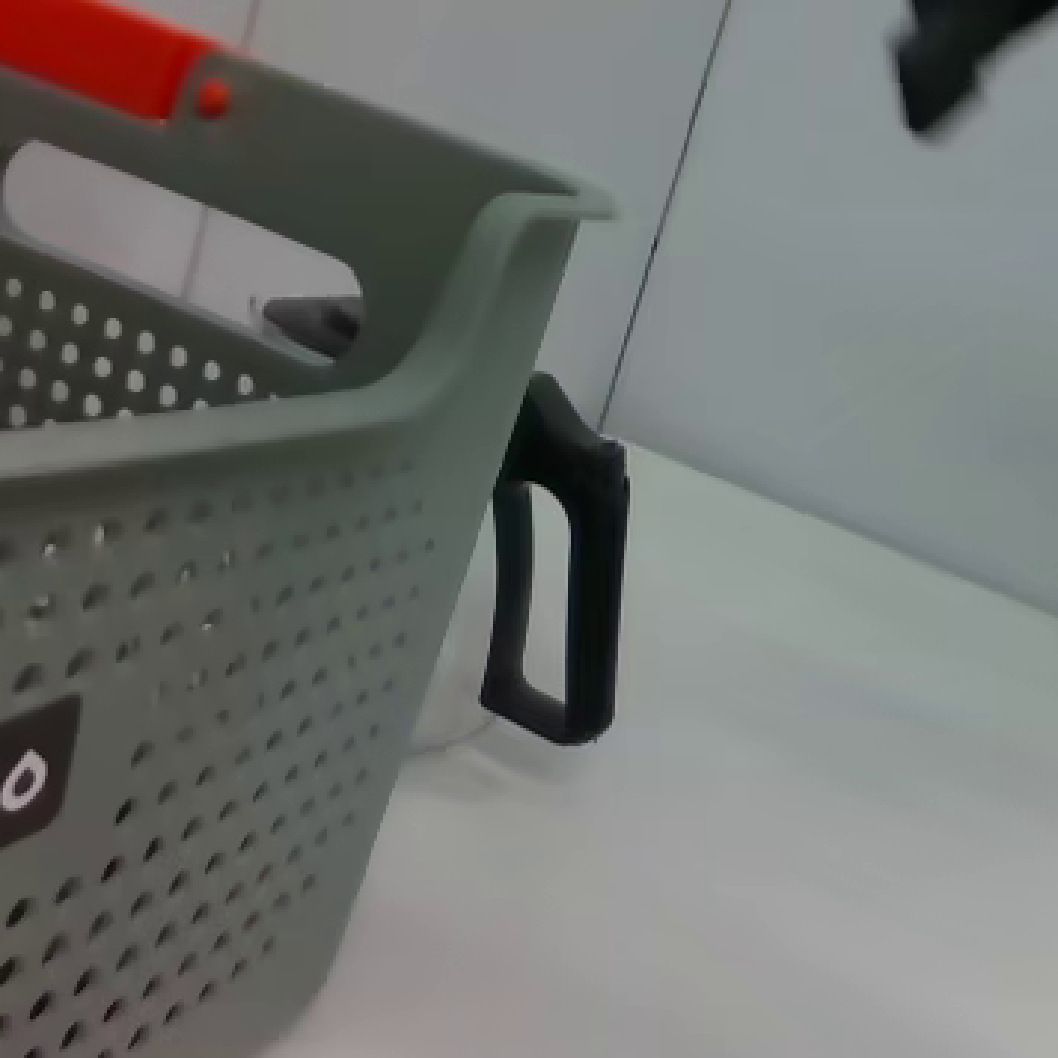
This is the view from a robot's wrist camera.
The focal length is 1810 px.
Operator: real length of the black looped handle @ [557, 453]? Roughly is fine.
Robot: It's 10 cm long.
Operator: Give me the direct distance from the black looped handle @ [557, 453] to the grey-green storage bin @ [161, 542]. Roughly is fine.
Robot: Around 25 cm.
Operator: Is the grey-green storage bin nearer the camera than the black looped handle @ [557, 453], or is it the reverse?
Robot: The grey-green storage bin is closer to the camera.
